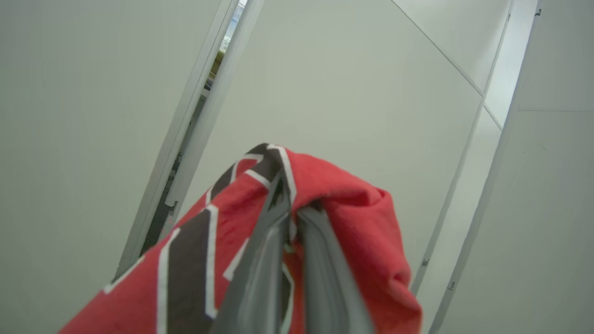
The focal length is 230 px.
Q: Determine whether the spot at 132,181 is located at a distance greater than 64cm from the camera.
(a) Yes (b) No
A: (b)
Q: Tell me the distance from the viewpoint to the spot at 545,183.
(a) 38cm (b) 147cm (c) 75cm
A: (c)
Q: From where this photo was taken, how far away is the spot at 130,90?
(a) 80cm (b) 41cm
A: (b)
